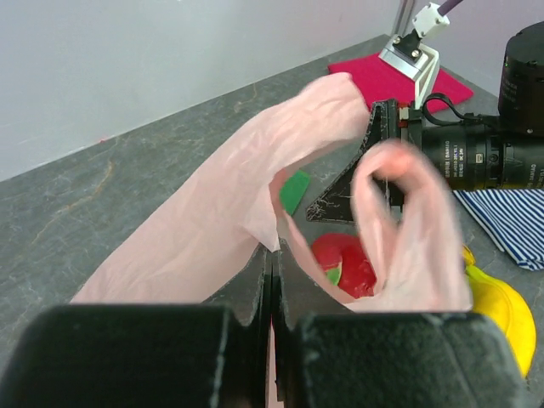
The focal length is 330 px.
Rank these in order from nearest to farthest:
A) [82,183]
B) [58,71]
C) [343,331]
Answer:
[343,331] < [58,71] < [82,183]

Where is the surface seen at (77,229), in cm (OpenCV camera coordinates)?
(-29.9, 3.6, 49.6)

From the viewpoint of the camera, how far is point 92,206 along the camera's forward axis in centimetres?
52.1

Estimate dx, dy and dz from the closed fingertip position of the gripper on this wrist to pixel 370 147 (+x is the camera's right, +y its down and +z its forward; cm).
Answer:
(7.7, -6.5, 12.0)

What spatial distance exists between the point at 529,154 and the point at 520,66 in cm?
7.1

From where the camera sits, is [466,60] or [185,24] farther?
[466,60]

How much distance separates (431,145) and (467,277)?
0.215 m

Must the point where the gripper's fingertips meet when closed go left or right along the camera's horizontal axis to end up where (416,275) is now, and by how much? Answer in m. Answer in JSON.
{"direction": "right", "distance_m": 0.075}

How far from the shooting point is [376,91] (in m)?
0.694

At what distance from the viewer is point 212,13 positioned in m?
0.580

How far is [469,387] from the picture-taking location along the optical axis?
0.029 metres

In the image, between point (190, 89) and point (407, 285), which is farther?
point (190, 89)

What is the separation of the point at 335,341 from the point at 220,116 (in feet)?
2.181

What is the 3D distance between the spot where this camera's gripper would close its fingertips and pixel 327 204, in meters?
0.162

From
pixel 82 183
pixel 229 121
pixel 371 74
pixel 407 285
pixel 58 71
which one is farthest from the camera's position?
pixel 371 74

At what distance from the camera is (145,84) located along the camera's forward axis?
59.3 centimetres

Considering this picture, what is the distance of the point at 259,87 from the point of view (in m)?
0.717

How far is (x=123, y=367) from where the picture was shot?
30 mm

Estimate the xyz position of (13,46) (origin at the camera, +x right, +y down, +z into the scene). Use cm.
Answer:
(-35.9, -21.6, 44.9)

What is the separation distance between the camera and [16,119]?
1.661ft

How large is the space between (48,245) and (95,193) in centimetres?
10.4

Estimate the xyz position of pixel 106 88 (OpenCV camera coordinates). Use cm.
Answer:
(-28.8, -19.7, 55.7)

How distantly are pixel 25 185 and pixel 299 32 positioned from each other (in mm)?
603

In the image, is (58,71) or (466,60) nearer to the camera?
(58,71)

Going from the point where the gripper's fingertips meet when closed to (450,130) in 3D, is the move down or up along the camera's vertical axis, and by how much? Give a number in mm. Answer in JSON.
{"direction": "up", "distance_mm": 79}

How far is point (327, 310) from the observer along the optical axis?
0.076 m
